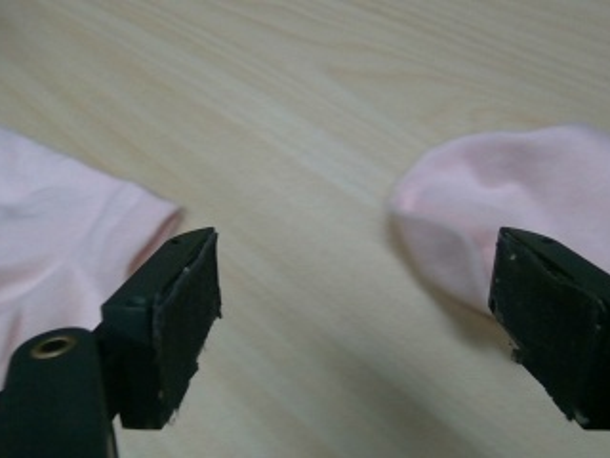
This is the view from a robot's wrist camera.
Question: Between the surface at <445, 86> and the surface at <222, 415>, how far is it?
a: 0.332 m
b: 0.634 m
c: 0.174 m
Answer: c

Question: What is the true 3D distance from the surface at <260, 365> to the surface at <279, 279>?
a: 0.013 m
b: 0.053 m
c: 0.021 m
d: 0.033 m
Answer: d

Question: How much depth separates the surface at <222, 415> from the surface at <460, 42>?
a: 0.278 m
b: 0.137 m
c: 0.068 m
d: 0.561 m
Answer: c

